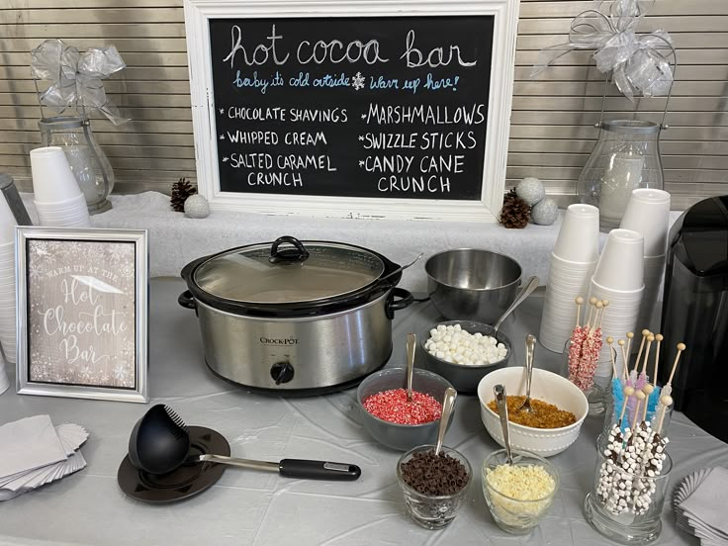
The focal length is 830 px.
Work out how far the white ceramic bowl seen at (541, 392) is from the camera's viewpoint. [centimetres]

134.3 cm

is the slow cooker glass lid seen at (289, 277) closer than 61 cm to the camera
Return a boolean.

false

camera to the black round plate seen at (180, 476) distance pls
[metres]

1.232 m

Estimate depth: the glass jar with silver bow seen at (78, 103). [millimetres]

1821 mm

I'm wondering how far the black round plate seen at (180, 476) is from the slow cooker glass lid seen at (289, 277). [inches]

14.6 in

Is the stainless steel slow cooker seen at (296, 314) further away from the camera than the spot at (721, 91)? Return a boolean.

false

